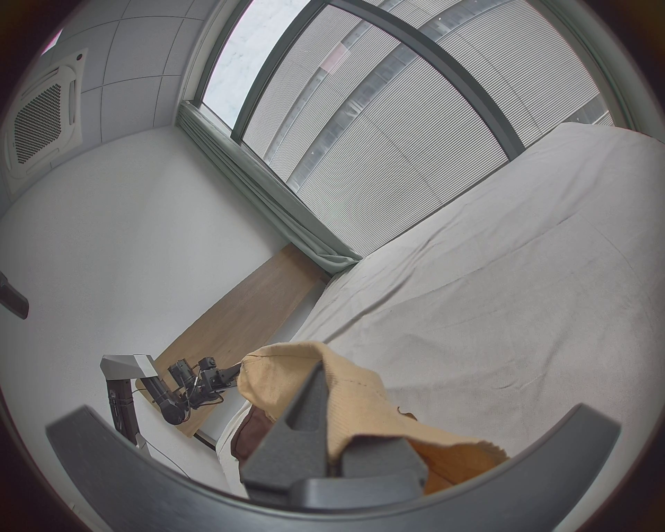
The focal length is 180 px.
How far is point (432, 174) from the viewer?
36.56 inches

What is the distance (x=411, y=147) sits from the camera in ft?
2.95

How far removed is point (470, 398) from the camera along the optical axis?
18.8 cm

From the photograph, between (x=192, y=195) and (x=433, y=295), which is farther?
(x=192, y=195)

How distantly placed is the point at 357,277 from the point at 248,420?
89.7 cm

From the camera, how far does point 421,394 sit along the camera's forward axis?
262 mm

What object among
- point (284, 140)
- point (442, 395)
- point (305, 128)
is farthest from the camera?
point (284, 140)

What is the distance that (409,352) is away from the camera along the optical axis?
0.37m

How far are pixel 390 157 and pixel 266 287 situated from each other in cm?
118.2

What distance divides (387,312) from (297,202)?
1057 mm

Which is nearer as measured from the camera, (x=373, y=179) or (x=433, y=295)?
(x=433, y=295)

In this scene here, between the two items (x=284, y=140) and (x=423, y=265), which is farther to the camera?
(x=284, y=140)

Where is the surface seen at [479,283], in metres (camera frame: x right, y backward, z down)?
(0.345, -0.348, 0.041)

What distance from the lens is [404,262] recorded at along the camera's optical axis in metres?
0.77

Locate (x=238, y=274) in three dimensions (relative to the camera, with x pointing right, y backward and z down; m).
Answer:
(-0.660, -1.160, 0.060)

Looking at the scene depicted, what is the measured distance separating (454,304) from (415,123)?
105.1cm

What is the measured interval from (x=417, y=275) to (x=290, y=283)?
959 mm

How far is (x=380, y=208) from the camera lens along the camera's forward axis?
1.17m

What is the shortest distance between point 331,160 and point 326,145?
110 millimetres

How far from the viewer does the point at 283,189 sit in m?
1.27

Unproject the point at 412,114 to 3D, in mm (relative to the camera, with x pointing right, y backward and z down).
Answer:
(466, -798, -888)

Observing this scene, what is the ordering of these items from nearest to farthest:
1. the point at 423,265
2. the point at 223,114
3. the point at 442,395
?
the point at 442,395 < the point at 423,265 < the point at 223,114

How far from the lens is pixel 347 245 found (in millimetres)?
1374
